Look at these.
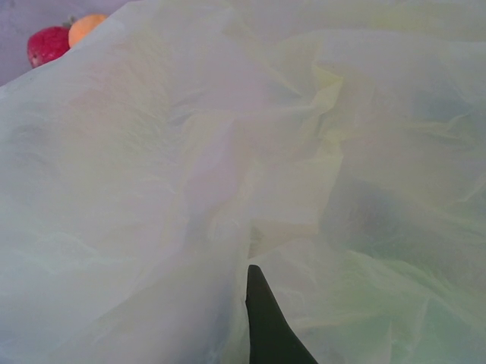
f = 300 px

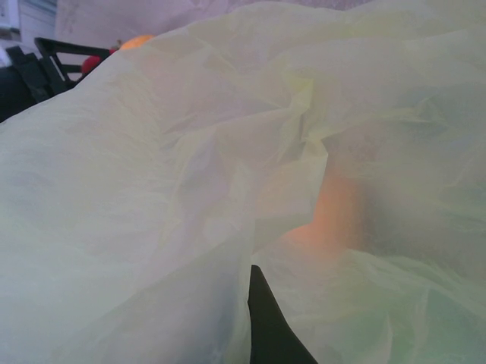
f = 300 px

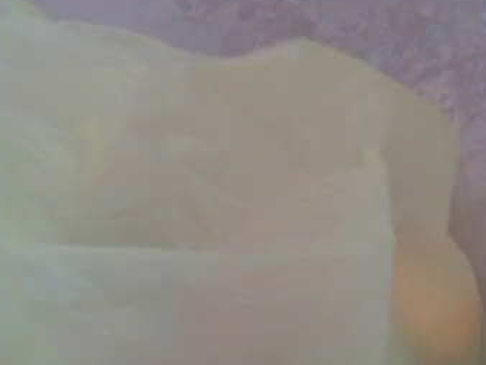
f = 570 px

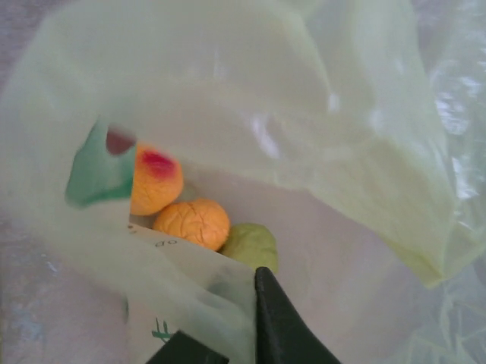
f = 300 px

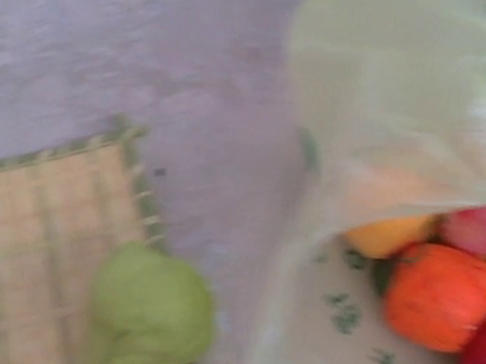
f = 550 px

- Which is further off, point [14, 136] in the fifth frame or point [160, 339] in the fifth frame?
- point [14, 136] in the fifth frame
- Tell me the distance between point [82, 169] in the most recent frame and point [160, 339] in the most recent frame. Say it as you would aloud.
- fourteen centimetres
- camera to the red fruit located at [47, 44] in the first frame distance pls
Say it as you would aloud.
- thirty-four centimetres
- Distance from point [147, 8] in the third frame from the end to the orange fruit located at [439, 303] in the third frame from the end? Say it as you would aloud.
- thirty-six centimetres
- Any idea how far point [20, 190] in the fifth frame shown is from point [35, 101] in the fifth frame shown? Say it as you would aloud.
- eight centimetres
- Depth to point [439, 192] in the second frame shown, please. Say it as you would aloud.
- twenty centimetres
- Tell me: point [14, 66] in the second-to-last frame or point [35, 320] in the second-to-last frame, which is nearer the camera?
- point [35, 320] in the second-to-last frame
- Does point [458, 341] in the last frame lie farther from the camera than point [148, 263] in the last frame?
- yes
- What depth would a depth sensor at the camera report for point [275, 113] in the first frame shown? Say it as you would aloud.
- twenty-six centimetres
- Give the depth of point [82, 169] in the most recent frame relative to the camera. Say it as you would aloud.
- thirty-four centimetres
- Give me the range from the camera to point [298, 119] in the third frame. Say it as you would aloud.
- twenty-eight centimetres
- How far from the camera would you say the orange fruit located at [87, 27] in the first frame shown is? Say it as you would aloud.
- thirty-one centimetres
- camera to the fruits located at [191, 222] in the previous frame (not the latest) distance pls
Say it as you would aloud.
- twenty-six centimetres
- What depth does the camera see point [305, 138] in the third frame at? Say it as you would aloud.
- twenty-seven centimetres
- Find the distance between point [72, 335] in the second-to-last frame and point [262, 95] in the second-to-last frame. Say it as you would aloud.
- thirty-two centimetres
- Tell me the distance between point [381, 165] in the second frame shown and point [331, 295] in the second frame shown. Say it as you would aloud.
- ten centimetres
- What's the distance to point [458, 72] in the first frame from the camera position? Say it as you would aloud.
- twenty-one centimetres
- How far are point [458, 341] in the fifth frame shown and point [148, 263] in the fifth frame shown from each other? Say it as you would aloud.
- seventeen centimetres
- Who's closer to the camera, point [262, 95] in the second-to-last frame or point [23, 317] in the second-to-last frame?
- point [23, 317] in the second-to-last frame
